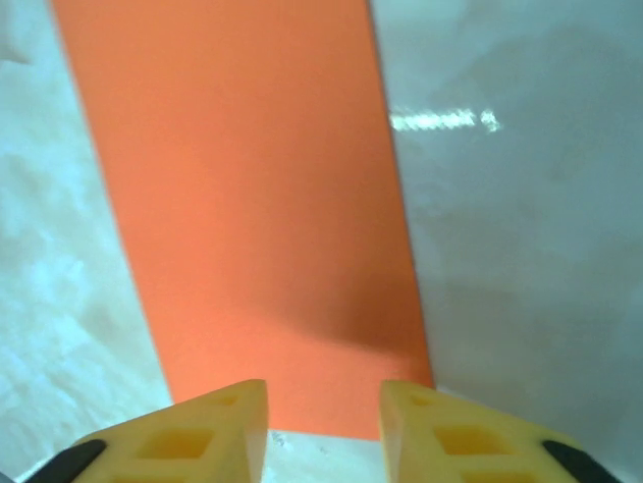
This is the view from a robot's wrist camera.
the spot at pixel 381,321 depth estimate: 98 millimetres.
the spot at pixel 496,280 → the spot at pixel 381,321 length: 29 millimetres.
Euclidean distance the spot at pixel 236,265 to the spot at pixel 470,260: 64 millimetres.
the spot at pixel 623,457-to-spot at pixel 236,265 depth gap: 36 millimetres.
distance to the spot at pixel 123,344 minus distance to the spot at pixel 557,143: 89 millimetres.
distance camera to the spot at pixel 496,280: 82 millimetres.
